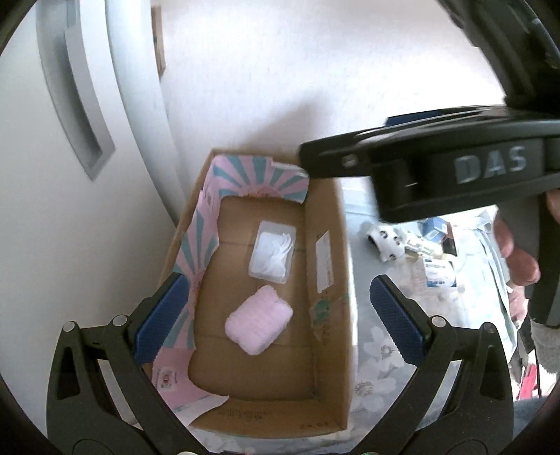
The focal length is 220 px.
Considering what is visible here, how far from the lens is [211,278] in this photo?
11.89 inches

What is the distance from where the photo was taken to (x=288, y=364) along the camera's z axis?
0.238m

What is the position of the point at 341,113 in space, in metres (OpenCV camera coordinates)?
(0.086, -0.141, 0.253)

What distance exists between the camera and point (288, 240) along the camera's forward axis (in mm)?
346

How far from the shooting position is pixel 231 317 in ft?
0.829

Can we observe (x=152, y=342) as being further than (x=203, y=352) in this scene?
No

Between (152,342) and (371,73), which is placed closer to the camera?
(152,342)

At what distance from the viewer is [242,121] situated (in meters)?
0.277

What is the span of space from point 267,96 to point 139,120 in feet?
0.567

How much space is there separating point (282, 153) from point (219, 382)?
33.4 cm

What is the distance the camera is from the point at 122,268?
0.241m

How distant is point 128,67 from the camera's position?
16.0 cm

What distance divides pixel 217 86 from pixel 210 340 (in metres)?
0.332

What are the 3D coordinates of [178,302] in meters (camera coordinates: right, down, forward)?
(-0.048, 0.041, 0.095)

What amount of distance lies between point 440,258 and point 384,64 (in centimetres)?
35.3

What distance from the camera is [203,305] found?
0.900 ft

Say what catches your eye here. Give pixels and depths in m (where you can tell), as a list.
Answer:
- recessed grey handle (81,116)
- pale floral cloth (377,354): 0.240 m
- folded pink fluffy cloth (259,323): 0.247 m
- open cardboard box (329,223): 0.272 m
